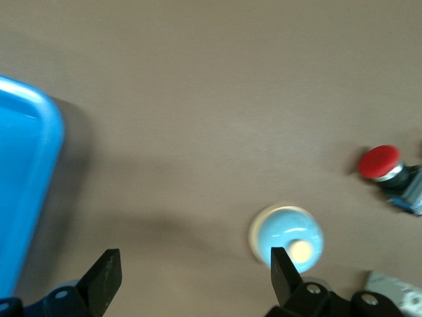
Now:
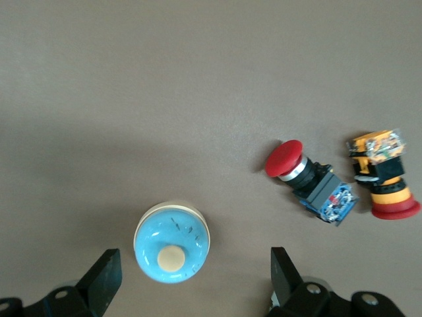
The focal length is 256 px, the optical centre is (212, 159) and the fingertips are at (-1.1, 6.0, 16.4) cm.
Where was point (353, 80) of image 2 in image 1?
out of view
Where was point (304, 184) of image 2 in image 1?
[398, 184]
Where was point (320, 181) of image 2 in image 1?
[413, 180]
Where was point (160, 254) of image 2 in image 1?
[291, 248]
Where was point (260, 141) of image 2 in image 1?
[351, 148]
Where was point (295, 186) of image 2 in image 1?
[388, 185]
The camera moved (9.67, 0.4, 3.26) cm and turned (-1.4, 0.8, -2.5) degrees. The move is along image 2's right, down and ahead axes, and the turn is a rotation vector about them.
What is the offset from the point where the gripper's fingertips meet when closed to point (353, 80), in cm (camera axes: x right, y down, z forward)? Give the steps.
In image 1: out of view, so can't triangulate
Depth ~ 24.0 cm
Right of the camera = (x - centre x) * depth / focal length = (353 - 212) * 24.0 / 256 = 13.2 cm
Down from the camera = (y - centre y) * depth / focal length = (80 - 159) * 24.0 / 256 = -7.4 cm
From the fingertips = (right, down, depth) - fingertips = (13.2, -7.4, 24.0) - (-1.1, 6.0, 16.4) = (14.3, -13.4, 7.6) cm
Between the fingers? no
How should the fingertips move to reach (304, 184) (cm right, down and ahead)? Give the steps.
In image 1: (398, 184)
Lens distortion: small
Without the rotation = (398, 184) rotated by (1.4, -0.8, 2.5) degrees = (391, 185)
Parallax in x = 391 - 304 = 87 px
Pixels from centre = 391 - 212 = 179 px
Depth = (focal length * move right - pixels from centre * move ahead) / parallax = (256 * 9.67 - 179 * 3.26) / 87 = (2475.52 - 583.54) / 87 = 1891.98 / 87 = 21.7 cm
Right of the camera = (x - centre x) * depth / focal length = (304 - 212) * 21.7 / 256 = 7.8 cm
Down from the camera = (y - centre y) * depth / focal length = (184 - 159) * 21.7 / 256 = 2.1 cm
From the fingertips = (right, down, depth) - fingertips = (7.8, 2.1, 21.7) - (-1.1, 6.0, 16.4) = (8.9, -3.9, 5.3) cm
Between the fingers? no
